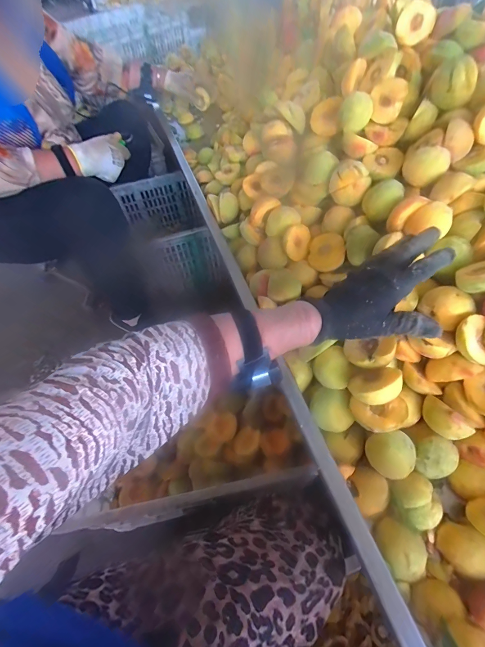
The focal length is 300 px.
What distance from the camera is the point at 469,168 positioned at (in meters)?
0.44

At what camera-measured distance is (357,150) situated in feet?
1.66

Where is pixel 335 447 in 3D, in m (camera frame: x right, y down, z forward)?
(0.122, 0.163, 0.399)

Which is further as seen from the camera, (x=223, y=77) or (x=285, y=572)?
(x=223, y=77)

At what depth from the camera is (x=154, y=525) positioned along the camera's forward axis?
0.73 meters

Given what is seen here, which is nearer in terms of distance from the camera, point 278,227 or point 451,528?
point 451,528

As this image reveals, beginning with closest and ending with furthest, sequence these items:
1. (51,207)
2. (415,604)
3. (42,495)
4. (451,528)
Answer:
1. (42,495)
2. (415,604)
3. (451,528)
4. (51,207)

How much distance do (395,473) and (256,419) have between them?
32.4 cm

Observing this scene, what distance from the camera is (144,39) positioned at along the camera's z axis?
137.1 centimetres

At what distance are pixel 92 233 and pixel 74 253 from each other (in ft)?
0.30

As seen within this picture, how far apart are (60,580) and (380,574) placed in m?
0.39

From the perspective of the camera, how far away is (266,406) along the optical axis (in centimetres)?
64.0

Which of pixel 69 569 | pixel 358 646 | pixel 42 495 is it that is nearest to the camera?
pixel 42 495

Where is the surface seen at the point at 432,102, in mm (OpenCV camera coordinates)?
(297, -346, 476)

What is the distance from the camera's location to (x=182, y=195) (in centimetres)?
117.6

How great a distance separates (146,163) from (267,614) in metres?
1.40

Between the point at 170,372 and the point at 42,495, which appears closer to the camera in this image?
the point at 42,495

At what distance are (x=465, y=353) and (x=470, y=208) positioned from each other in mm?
218

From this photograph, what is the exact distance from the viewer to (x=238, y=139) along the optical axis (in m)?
0.72

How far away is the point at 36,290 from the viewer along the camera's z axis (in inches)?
44.28

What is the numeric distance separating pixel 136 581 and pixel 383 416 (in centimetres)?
35.5

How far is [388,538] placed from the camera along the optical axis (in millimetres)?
347

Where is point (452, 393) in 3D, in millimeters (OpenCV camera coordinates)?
(269, 89, 388)
